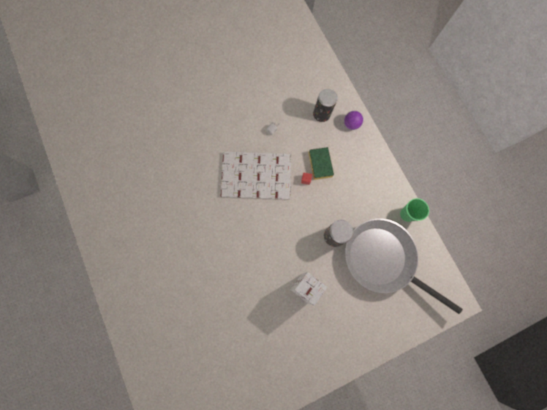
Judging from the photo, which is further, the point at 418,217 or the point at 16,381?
the point at 16,381

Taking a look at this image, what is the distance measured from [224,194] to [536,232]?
6.921 ft

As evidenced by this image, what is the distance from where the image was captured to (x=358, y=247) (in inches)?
44.90

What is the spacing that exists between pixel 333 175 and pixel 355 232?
21.7cm

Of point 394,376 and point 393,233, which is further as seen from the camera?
point 394,376

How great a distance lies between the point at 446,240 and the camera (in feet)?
6.959

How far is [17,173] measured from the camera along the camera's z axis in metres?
1.904

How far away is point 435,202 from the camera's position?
2.175 m

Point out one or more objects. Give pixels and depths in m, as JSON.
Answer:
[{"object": "can", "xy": [325, 104], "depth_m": 1.132}, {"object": "cup", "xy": [415, 210], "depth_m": 1.172}, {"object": "pan", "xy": [387, 259], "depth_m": 1.135}, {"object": "ball", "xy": [353, 120], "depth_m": 1.185}]

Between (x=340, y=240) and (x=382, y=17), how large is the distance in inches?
85.59

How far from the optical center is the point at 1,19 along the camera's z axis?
128.7 centimetres

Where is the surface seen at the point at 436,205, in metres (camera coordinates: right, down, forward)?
(1.042, 0.000, 2.172)

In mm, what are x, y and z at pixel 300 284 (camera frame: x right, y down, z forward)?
(79, 231, 981)

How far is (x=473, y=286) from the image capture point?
6.759 feet

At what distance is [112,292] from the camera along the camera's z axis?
107.3 centimetres

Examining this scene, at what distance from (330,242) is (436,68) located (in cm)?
197.5

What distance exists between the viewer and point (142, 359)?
3.384ft
